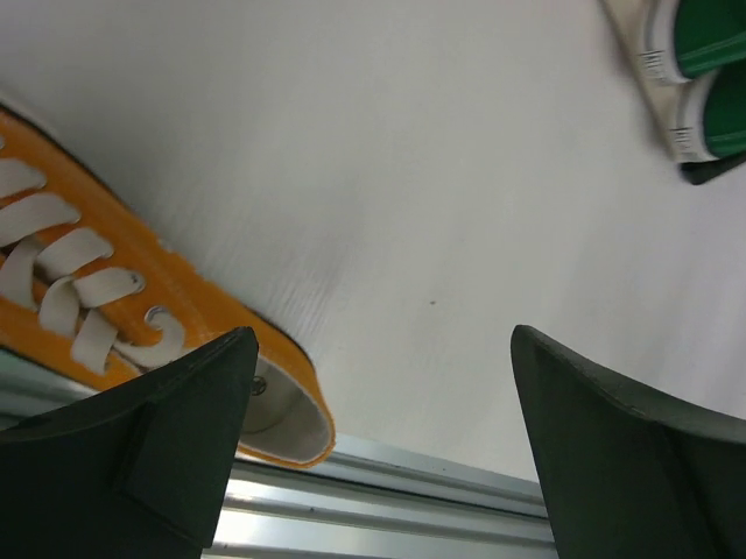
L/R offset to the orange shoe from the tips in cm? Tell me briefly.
Looks like 10.0 cm left.
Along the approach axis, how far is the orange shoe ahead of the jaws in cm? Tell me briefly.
Something like 1.4 cm.
